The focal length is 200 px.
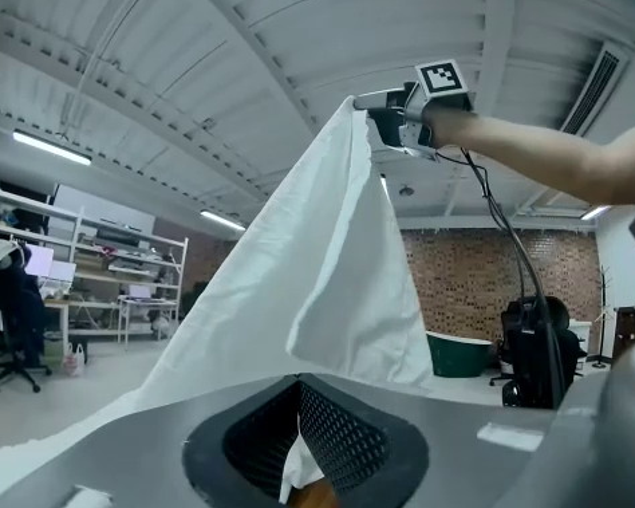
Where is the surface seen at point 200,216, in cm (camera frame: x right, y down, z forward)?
(-273.8, -92.8, 426.9)

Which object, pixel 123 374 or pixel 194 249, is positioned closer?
pixel 123 374

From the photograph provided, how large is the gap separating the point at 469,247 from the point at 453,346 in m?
1.75

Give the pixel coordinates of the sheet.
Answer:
(316, 271)

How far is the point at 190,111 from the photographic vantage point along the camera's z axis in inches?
65.63

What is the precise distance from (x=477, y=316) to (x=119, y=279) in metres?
5.79

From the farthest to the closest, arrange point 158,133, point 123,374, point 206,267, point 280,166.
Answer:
point 206,267 → point 280,166 → point 158,133 → point 123,374

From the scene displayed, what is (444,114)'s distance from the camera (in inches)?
10.11

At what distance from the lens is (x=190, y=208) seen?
367.0 cm

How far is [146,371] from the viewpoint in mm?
1556

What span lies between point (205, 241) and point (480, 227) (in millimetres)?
6684

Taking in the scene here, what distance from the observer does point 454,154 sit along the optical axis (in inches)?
84.60

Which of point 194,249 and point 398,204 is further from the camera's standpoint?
point 194,249

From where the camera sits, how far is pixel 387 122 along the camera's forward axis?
0.33 m

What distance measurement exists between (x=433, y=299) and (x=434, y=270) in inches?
20.21

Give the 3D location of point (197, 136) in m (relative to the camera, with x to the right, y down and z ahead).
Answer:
(-1.416, -1.477, 2.037)

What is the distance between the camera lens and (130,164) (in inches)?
90.71

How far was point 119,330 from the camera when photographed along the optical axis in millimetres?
2046
